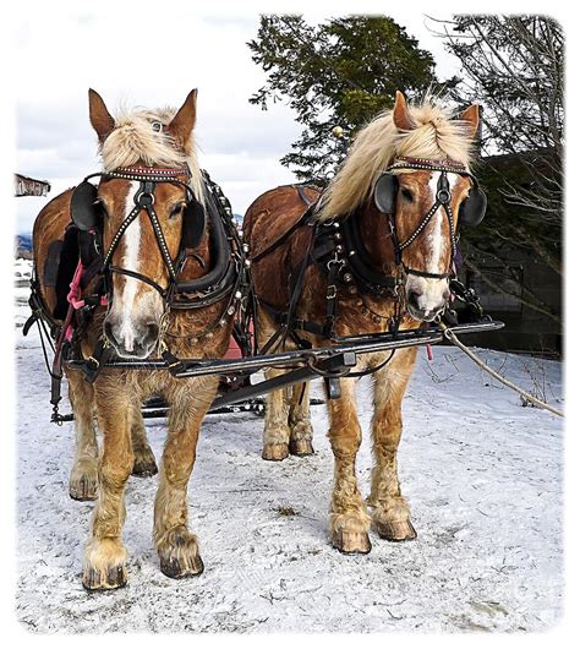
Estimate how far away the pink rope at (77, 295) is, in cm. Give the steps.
Edge pixels: (78, 260), (70, 341)
Physical size ≈ 38.1 cm
Size in pixels = √((78 - 70)² + (341 - 260)²) = 81 px
Focal length ≈ 620 px
Depth = focal length × physical size / size in pixels = 620 × 38.1 / 81 = 291.6 cm
